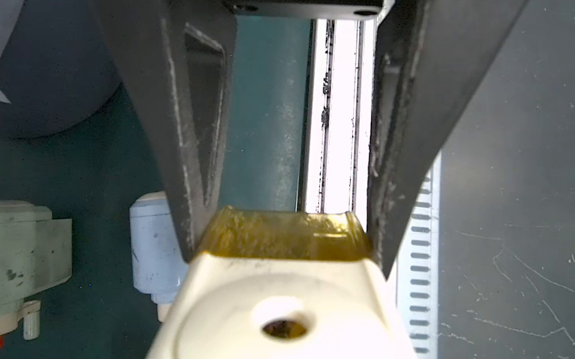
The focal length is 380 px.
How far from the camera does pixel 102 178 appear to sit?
13.47 inches

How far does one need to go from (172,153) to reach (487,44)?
0.233ft

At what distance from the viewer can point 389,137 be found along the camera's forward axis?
0.089 m

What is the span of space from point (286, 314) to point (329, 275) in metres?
0.013

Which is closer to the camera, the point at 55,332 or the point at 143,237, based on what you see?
the point at 143,237

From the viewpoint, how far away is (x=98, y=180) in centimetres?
34.1

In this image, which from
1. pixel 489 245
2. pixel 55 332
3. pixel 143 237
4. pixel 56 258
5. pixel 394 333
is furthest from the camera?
pixel 489 245

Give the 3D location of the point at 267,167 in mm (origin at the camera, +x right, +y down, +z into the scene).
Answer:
(-20, -12, 359)

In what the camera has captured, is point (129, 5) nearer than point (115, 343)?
Yes

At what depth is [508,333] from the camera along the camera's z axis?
364 mm

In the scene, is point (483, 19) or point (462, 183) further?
point (462, 183)

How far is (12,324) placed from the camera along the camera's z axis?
271mm

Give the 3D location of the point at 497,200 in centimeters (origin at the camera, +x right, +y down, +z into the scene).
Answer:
(20.1, 1.7, 37.3)

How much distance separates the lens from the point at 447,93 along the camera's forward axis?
78 mm

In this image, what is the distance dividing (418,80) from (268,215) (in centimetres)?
4.6

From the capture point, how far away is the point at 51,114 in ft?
0.961

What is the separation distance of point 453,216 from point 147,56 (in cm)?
34.6

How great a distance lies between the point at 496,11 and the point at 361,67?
315 millimetres

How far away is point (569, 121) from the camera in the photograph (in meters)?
0.386

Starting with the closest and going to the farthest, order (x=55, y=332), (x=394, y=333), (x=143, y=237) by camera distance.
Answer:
(x=394, y=333), (x=143, y=237), (x=55, y=332)

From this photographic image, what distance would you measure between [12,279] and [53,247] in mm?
44

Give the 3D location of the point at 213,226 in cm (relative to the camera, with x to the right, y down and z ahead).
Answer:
(-1.8, 1.0, 9.1)

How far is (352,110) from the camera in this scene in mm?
370
